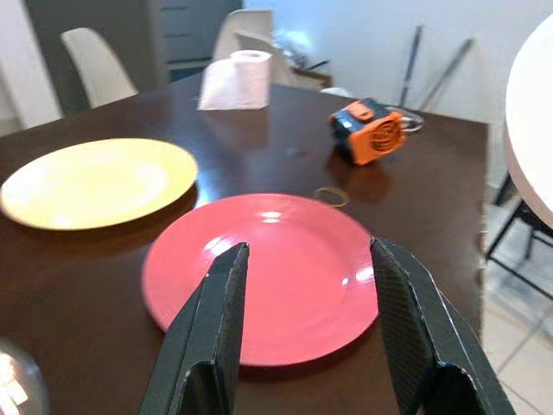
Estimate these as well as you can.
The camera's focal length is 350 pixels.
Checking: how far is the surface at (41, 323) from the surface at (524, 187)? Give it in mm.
Looks like 360 mm.

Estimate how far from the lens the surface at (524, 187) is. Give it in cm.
Roughly 19.3 cm.

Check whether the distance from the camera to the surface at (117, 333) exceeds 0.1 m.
Yes

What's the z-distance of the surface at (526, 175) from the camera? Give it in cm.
The camera is 19.0 cm from the surface at (526, 175).

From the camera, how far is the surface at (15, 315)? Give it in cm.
29.1 cm from the camera.

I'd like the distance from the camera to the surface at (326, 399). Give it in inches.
The surface at (326, 399) sits about 9.3 in away.

